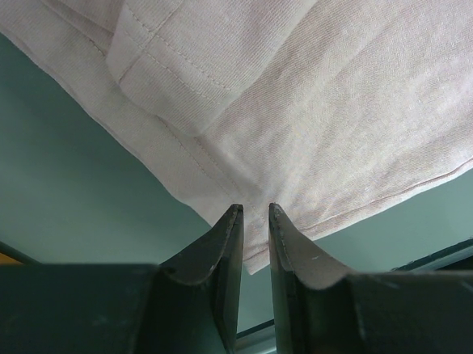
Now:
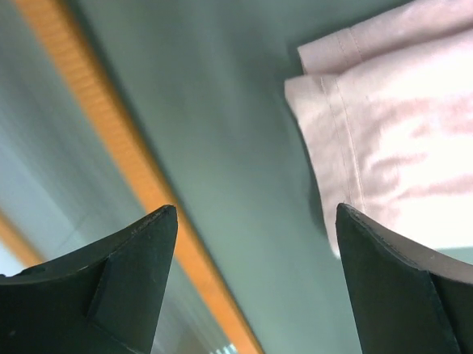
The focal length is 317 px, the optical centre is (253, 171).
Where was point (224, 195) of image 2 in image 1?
out of view
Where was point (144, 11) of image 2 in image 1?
out of view
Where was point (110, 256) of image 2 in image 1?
on the gripper
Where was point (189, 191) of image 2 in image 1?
out of view
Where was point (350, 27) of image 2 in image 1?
out of view
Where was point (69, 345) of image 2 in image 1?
on the gripper
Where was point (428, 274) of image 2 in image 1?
on the gripper
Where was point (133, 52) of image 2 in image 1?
out of view
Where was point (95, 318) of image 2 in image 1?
on the gripper
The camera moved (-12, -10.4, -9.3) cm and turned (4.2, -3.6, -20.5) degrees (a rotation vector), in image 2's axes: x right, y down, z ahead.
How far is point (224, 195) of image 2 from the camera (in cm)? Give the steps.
Match in image 1: out of view, so can't triangulate
Estimated depth ≈ 22.3 cm
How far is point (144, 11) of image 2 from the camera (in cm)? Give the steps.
Match in image 1: out of view, so can't triangulate
Estimated depth ≈ 16.9 cm
